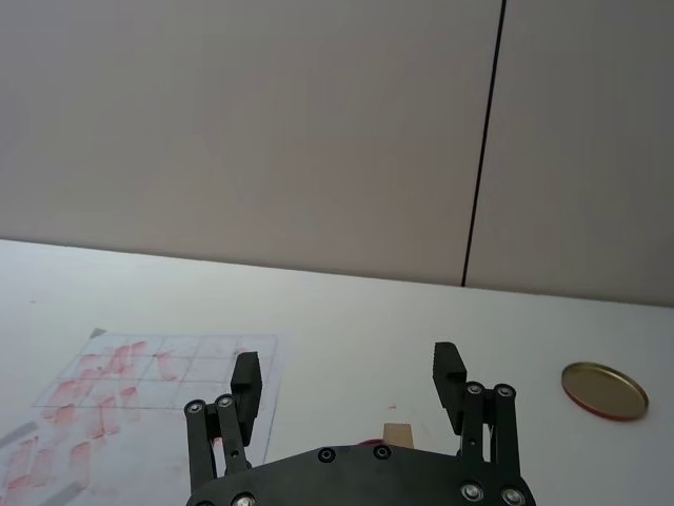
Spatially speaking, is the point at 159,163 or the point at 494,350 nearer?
the point at 494,350

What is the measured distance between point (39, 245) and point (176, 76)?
1.126 feet

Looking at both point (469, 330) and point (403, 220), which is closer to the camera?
point (469, 330)

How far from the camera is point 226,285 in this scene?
0.514m

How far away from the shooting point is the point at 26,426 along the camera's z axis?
337 millimetres

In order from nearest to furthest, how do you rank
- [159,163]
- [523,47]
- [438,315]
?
[523,47] → [438,315] → [159,163]

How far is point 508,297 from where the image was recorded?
1.588ft

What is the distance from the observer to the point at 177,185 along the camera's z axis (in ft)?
1.764

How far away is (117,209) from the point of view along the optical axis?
573mm

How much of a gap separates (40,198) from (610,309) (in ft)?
2.472

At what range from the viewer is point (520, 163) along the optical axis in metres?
0.435

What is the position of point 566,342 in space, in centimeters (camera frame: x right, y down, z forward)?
(23.4, 9.0, 42.0)

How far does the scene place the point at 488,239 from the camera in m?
0.481

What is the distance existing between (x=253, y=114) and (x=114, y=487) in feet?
1.241

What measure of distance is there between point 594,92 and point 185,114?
43.6 centimetres

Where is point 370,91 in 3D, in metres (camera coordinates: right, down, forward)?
(0.036, -0.171, 0.435)

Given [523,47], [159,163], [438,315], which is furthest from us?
[159,163]

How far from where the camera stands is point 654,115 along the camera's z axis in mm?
388

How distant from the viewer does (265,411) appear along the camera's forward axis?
35.3 centimetres

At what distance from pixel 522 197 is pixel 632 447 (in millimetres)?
251

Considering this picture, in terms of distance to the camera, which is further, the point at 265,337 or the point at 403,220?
the point at 403,220

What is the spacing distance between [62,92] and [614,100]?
61.6 centimetres

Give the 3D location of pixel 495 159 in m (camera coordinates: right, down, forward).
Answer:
(0.169, -0.100, 0.439)
